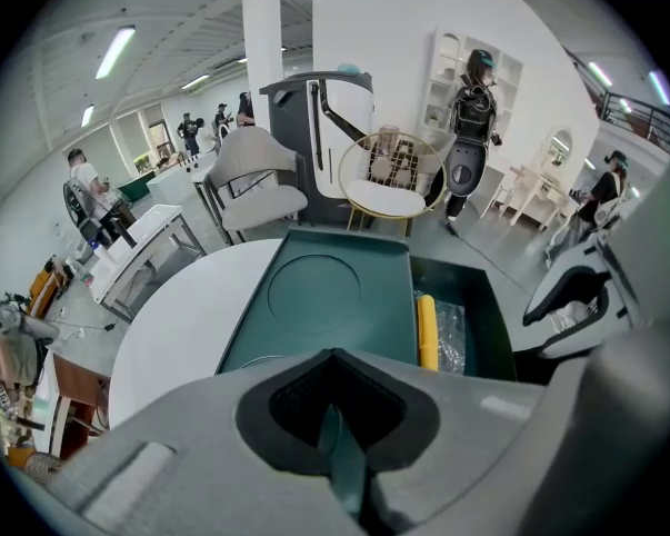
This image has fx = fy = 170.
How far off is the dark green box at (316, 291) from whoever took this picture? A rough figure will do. The camera is 15 cm from the dark green box at (316, 291).
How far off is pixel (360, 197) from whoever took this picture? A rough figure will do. The camera is 76 cm from pixel (360, 197).
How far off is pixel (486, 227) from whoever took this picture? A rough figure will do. The camera is 148 cm from pixel (486, 227).
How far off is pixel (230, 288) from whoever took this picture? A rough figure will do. The camera is 23 cm from pixel (230, 288).
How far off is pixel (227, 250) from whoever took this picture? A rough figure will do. The camera is 27 cm from pixel (227, 250).
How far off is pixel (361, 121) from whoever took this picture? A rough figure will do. The camera is 83 cm from pixel (361, 121).
